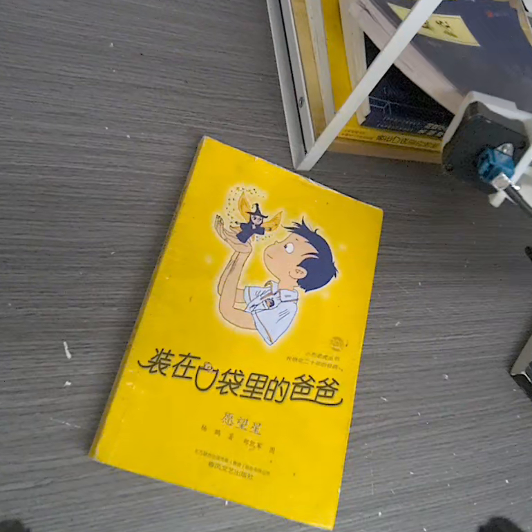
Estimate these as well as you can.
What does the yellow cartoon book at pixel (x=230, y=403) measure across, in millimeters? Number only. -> 144
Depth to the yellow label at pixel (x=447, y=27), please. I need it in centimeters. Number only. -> 36.5
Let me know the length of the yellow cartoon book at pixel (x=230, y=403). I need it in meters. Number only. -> 0.210
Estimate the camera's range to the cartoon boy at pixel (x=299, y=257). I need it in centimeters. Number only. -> 32.5
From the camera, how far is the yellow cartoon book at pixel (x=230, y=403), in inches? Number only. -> 11.0
